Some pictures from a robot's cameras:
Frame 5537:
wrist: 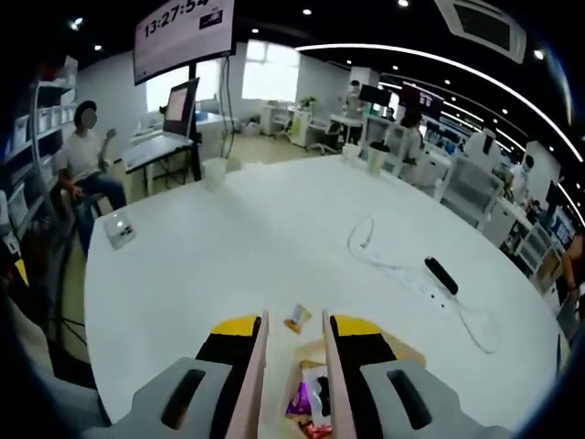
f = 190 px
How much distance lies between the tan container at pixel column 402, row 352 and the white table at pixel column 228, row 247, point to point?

~354 mm

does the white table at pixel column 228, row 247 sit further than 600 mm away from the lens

no

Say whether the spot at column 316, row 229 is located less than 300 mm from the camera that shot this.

no

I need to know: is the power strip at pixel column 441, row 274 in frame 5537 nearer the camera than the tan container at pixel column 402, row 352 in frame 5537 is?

no

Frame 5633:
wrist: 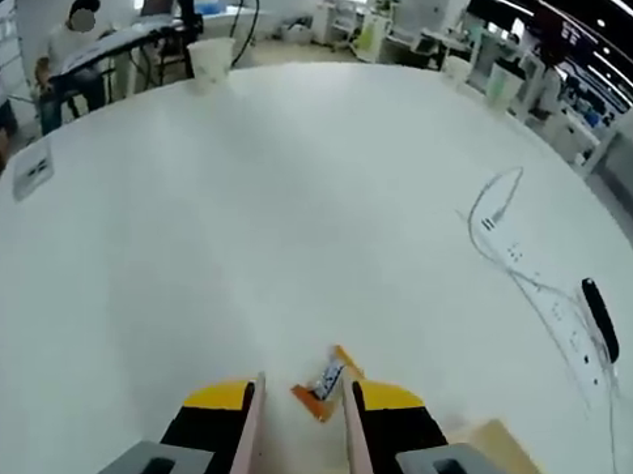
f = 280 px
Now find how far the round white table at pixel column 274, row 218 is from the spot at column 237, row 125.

~160 mm

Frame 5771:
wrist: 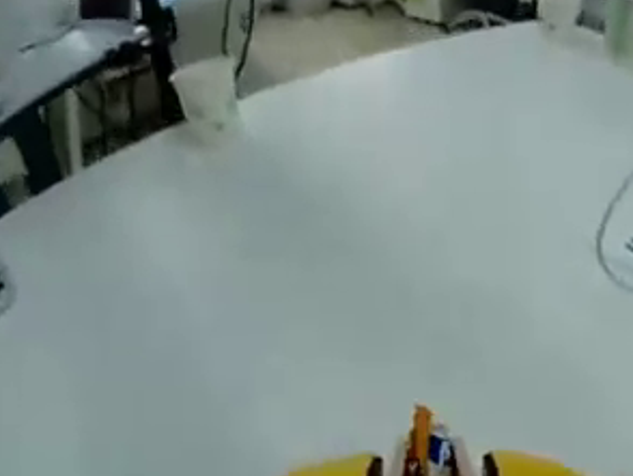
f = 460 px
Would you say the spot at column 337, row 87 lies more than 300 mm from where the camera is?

yes

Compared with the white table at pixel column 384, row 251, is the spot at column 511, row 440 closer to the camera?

yes

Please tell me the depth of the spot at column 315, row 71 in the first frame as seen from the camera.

~4305 mm

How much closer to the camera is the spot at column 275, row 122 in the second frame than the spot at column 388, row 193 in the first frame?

349 mm

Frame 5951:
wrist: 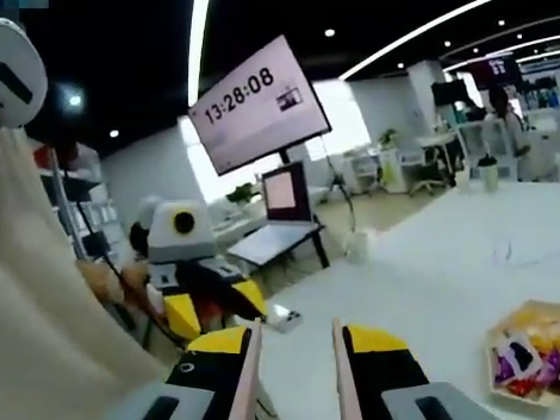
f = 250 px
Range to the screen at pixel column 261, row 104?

~809 mm

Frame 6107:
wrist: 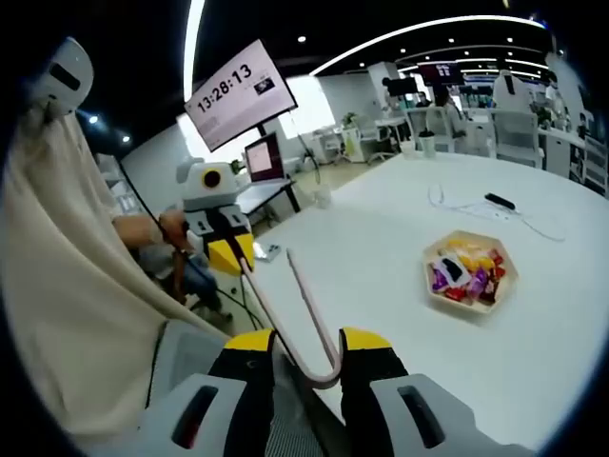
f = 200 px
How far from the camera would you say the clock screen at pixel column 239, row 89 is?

~654 mm

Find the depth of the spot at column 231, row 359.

~68 mm

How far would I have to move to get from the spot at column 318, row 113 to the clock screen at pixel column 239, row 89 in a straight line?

~5036 mm

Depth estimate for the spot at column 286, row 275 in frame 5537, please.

~328 mm

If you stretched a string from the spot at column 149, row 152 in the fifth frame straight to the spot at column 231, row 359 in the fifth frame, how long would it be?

~4909 mm

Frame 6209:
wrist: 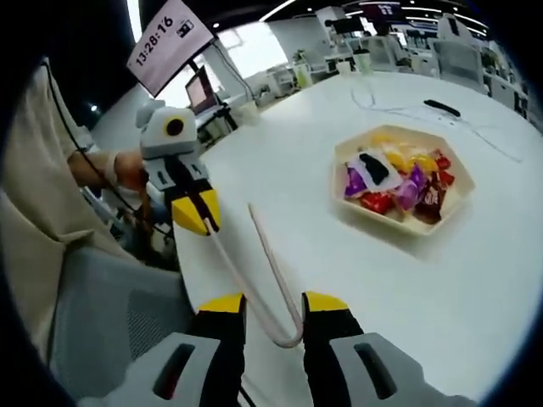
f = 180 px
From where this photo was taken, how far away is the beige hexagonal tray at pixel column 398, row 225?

~149 mm

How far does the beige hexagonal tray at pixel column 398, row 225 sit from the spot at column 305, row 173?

~188 mm

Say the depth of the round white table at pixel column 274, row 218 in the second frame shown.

~219 mm

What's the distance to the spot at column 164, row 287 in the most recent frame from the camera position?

~234 mm

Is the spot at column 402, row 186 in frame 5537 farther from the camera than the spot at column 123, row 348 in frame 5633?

yes

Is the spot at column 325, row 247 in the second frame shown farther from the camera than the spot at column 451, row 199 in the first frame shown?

no

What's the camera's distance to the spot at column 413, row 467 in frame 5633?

~48 mm

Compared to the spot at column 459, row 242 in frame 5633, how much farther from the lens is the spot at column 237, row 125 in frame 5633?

~74 mm

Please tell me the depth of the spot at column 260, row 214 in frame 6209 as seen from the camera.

~283 mm

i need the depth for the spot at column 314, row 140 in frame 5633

~300 mm

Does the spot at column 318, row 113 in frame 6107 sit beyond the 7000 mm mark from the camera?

no

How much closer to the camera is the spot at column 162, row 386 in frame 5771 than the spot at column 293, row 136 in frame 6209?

152 mm

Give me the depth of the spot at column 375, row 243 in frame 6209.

~173 mm

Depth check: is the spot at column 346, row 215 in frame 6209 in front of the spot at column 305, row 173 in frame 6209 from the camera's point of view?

yes

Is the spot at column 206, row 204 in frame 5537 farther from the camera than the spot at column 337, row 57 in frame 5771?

no

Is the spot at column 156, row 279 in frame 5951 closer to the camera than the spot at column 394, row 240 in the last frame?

no

